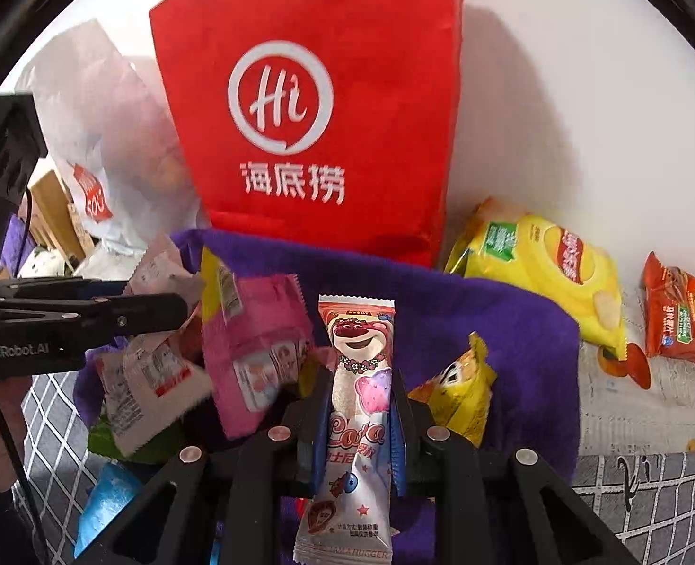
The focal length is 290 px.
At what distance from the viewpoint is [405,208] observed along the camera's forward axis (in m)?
0.186

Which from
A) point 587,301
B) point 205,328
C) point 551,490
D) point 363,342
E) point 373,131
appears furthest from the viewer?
point 587,301

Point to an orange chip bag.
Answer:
(684, 318)

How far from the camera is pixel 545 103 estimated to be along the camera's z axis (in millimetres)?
180

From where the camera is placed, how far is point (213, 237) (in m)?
0.257

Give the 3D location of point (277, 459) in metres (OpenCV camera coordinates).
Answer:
(-0.019, 0.047, 0.067)

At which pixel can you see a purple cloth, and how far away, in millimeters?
[519, 322], 178 millimeters

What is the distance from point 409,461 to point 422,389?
77 millimetres

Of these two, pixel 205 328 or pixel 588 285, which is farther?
pixel 588 285

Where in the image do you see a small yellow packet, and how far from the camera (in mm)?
(457,398), 120 mm

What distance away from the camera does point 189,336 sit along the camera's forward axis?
13.7cm

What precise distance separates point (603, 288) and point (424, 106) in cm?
21.5

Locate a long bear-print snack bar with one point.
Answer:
[358,408]

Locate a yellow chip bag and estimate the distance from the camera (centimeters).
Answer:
[552, 266], 19.8 centimeters

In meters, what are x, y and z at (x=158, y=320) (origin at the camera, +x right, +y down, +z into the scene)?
(-0.090, 0.016, 0.118)

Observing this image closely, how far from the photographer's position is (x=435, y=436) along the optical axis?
73 millimetres

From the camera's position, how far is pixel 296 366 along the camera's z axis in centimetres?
15.1

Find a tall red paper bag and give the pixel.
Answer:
(315, 114)

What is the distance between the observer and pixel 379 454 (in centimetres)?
8.1

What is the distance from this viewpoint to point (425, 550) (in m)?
0.101

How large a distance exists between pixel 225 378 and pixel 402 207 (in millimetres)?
147

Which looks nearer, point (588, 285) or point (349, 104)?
point (349, 104)

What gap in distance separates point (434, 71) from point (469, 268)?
144mm
